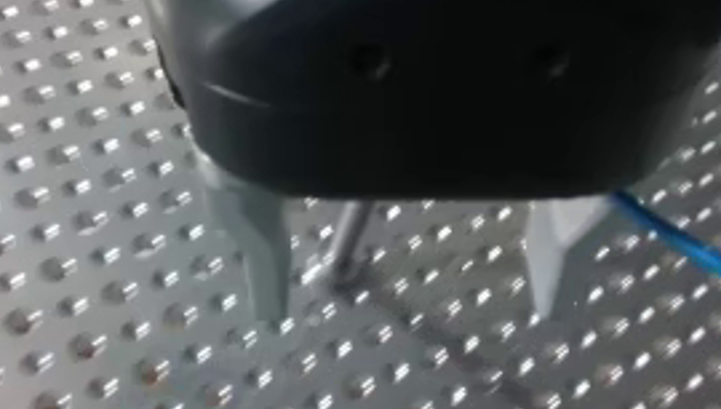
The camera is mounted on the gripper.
Find the depth of pixel [36, 124].
Answer: 28.1 cm
Find the distance between the thin upright post located at [351, 241] and the camera.
Answer: 25.9 cm
Who is nearer to the camera, pixel [631, 263] or pixel [142, 404]?
Answer: pixel [142, 404]
What's the difference between how far pixel [628, 231] is and how far pixel [222, 290] is from the camera?
Answer: 5.9 cm
If you stretched a string from the thin upright post located at [351, 241] straight to pixel [36, 124], how long would it be?
Answer: 11.7 cm
what is distance between pixel [180, 118] and pixel [142, 404]
Answer: 11.2 cm
Based on this photo, what's the distance between pixel [628, 231] and pixel [631, 263]?
Answer: 1.6 cm
